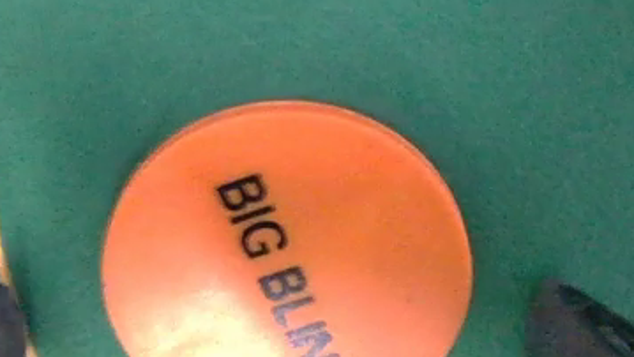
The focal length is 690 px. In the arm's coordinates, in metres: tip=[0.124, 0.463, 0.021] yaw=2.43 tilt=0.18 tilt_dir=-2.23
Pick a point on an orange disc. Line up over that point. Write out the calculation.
Orange disc: pixel (288, 273)
Going straight down, the gripper lands at: (278, 326)
Offset right in the picture ≈ 0.001 m
Offset up in the picture ≈ 0.009 m
Picture right, in the arm's axes = (cos(yaw), sin(yaw)) = (cos(2.43), sin(2.43)) = (-0.757, 0.653)
Picture up, in the arm's axes = (-sin(yaw), cos(yaw)) = (-0.653, -0.757)
Move = offset right × picture right + offset up × picture up = 0.001 × (-0.757, 0.653) + 0.009 × (-0.653, -0.757) = (-0.007, -0.006) m
Goal = tip + move = (0.124, 0.463) + (-0.007, -0.006) = (0.117, 0.457) m
Length of the move = √((-0.007)² + (-0.006)²) = 0.009 m
Already lined up (within 0.02 m)? 0.009 < 0.02, so yes
